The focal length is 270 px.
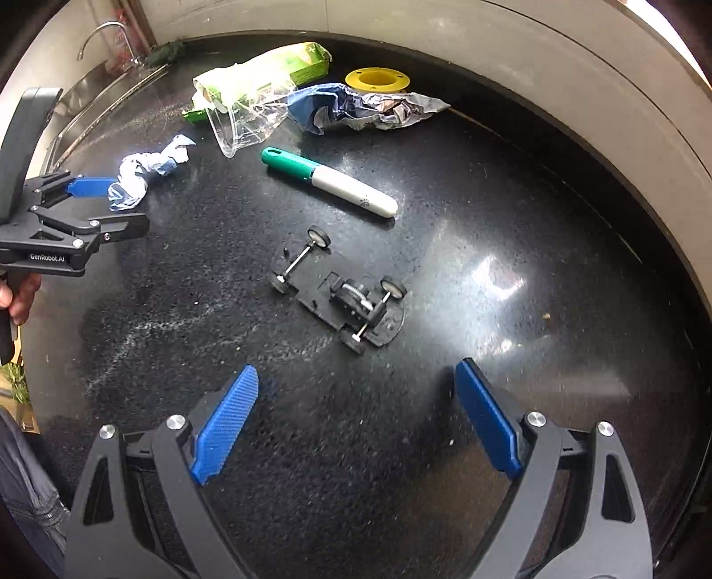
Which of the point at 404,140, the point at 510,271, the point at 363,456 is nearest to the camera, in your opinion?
the point at 363,456

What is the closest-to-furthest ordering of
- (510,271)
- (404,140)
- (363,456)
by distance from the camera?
1. (363,456)
2. (510,271)
3. (404,140)

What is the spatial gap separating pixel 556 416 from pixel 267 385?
0.155m

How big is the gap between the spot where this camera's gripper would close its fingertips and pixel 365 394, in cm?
1.5

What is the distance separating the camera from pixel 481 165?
0.169 meters

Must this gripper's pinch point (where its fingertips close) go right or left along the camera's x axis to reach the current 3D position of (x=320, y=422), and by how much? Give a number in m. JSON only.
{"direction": "left", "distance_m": 0.018}

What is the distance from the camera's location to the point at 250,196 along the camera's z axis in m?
0.161

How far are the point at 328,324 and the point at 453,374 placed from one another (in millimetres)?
65

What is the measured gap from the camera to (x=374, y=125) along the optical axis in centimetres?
17.8

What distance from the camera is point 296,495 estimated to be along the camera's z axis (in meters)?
0.101

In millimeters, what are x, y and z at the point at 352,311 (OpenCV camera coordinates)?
(-2, 9, 121)

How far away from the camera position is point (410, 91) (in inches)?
8.07

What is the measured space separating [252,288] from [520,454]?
139mm

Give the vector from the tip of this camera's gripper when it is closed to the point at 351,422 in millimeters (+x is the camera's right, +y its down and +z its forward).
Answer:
(-4, 23, -15)

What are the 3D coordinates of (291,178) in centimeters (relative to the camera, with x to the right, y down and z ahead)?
(-4.3, -7.4, 16.5)

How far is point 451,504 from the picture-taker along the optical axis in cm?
9.7

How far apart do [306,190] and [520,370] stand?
0.161 m

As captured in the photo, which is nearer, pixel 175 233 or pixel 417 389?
pixel 417 389

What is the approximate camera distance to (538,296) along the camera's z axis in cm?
13.4

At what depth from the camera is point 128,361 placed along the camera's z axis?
0.123 m

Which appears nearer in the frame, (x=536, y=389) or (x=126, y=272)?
(x=536, y=389)

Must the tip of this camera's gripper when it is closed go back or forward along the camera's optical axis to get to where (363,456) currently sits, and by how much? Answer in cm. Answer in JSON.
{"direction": "back", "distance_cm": 2.1}

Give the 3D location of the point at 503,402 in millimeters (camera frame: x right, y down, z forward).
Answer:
(50, 38, 80)

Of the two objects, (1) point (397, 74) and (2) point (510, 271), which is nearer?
(2) point (510, 271)

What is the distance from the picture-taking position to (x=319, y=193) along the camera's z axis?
15.9 cm

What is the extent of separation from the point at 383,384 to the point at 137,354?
0.148 metres

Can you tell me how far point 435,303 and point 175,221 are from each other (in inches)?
7.06
